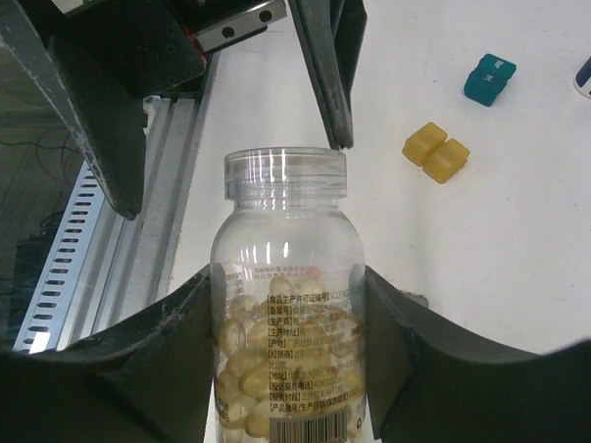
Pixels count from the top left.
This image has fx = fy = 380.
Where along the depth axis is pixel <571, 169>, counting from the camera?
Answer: I'd estimate 40.7 centimetres.
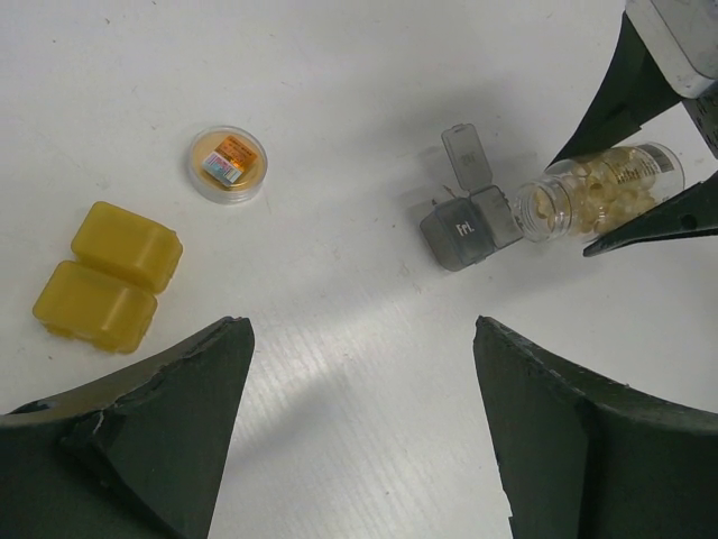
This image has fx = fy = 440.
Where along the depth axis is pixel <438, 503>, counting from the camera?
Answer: I'd estimate 22.8 centimetres.
